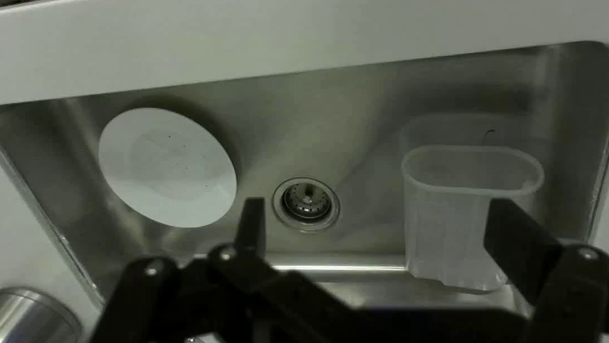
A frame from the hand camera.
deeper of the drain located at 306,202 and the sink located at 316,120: the drain
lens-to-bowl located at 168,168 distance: 68.4 centimeters
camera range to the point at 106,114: 64.5 centimeters
